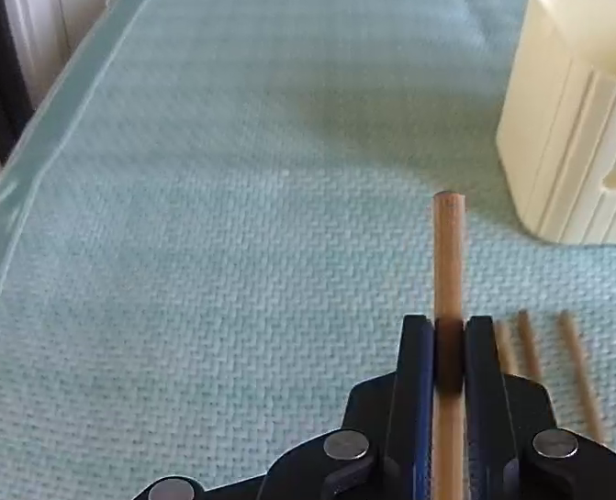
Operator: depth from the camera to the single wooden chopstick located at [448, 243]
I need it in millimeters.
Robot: About 141 millimeters.
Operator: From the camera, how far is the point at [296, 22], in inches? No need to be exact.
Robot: Approximately 21 inches.
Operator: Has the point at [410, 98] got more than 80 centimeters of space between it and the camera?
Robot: No
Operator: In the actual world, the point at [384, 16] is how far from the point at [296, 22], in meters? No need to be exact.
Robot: That's roughly 0.09 meters.
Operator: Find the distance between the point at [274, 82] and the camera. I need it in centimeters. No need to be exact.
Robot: 46 centimeters, roughly.
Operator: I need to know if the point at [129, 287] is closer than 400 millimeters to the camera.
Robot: Yes
